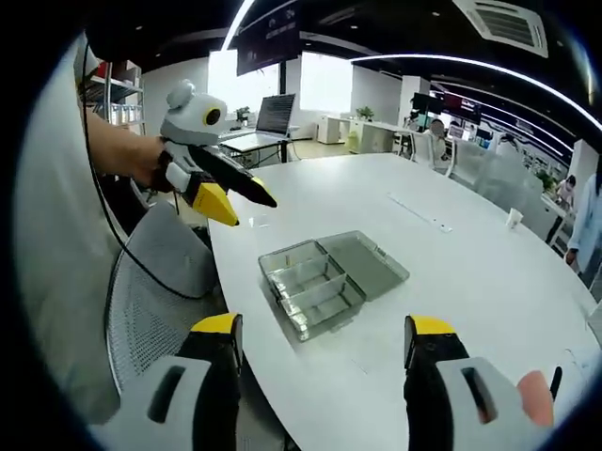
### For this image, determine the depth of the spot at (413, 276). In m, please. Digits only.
0.36

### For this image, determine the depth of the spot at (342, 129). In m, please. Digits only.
4.40

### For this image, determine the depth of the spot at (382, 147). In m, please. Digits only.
3.99

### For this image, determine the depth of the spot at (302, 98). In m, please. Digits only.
4.01

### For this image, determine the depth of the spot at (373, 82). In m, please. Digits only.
4.46

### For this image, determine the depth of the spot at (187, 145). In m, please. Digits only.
0.18

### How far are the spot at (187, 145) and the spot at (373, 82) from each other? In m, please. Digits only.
6.24

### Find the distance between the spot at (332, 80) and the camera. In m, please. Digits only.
4.01

